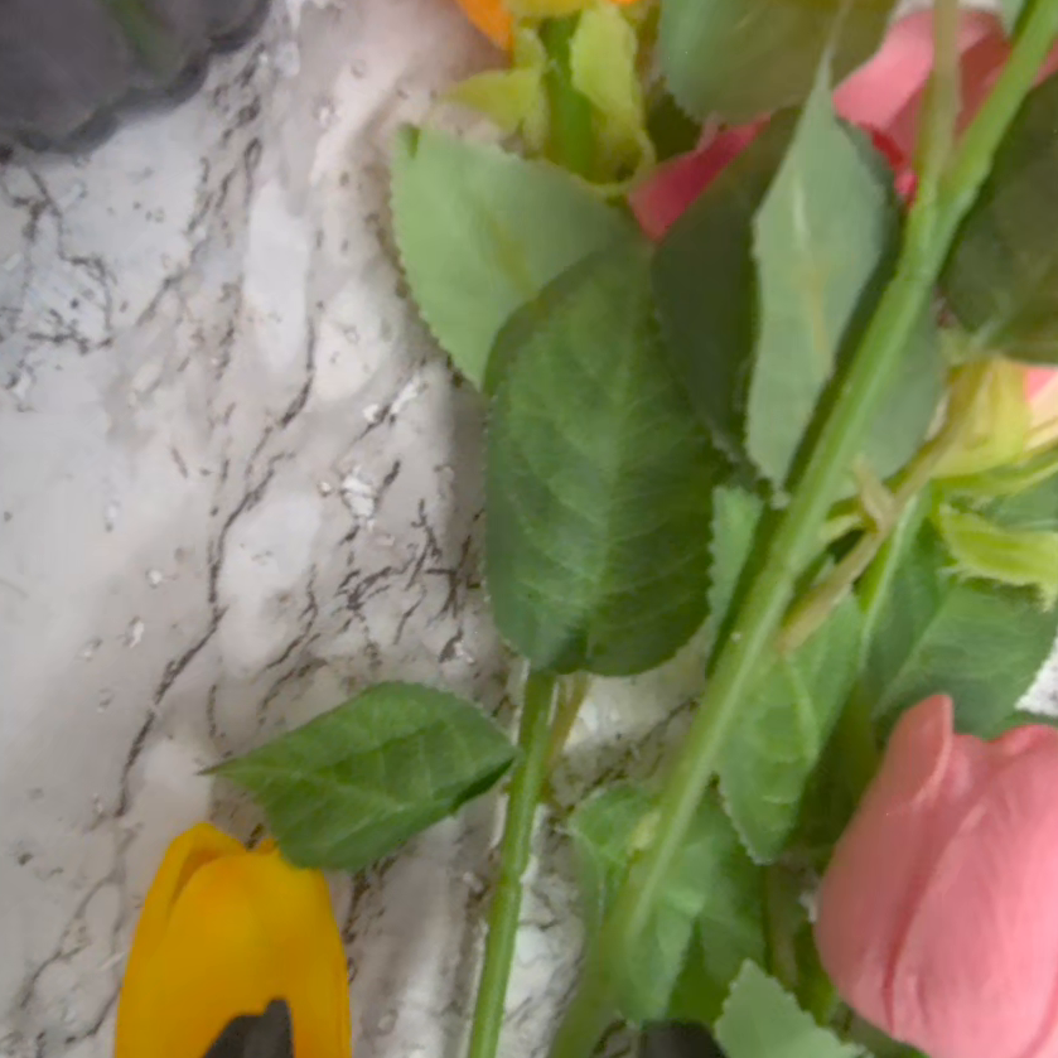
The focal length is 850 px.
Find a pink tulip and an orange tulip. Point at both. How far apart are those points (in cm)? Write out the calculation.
Pink tulip: pixel (990, 875), depth: about 10.2 cm
Orange tulip: pixel (233, 945), depth: about 11.7 cm
Gap across the image: about 9.6 cm
Depth gap = 11.7 - 10.2 = 1.5 cm
Total distance = sqrt(gap across the image^2 + depth gap^2) = sqrt(9.6^2 + 1.5^2) = 9.7 cm
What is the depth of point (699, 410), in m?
0.106
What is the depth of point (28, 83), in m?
0.121
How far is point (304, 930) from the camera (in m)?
0.122
